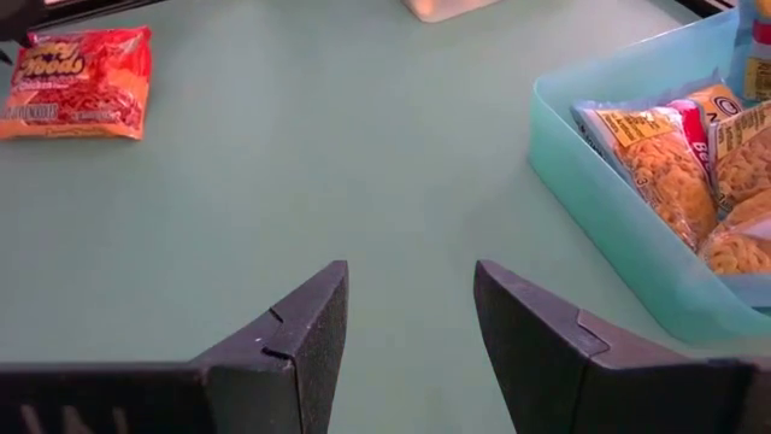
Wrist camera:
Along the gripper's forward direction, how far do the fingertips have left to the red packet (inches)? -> 11.3 in
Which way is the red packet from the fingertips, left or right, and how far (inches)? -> 11.6 in left
